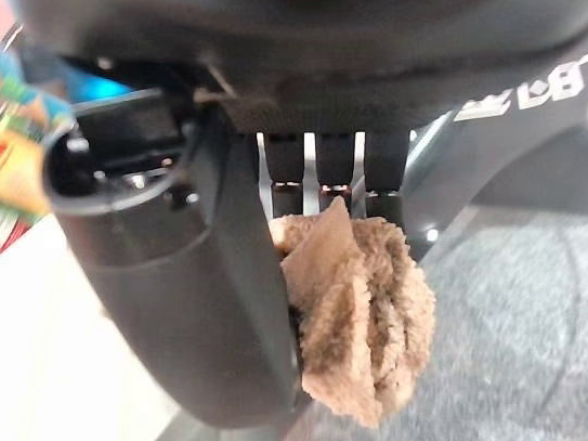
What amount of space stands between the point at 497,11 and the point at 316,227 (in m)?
0.060

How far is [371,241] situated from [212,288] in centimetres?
5.5

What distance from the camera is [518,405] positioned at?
37.8 centimetres

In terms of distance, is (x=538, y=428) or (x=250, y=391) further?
(x=538, y=428)

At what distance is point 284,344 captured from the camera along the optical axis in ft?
0.268

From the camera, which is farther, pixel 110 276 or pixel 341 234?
pixel 341 234

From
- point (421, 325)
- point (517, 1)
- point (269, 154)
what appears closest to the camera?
point (517, 1)

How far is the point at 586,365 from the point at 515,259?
0.472 feet

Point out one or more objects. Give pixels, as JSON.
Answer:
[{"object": "brown cloth", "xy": [364, 316]}]

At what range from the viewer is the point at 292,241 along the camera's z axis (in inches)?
4.23

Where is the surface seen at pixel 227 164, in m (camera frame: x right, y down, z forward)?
(-0.013, -0.011, 0.063)

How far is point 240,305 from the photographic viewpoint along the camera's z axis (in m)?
0.067

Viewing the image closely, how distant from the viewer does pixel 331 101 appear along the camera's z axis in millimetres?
63

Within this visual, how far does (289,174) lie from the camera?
0.422 feet

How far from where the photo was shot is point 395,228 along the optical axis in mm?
105

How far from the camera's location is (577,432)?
33.9cm

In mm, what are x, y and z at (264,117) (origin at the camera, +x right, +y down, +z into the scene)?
(-6, -23, 73)

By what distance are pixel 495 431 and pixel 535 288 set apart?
18.4 centimetres
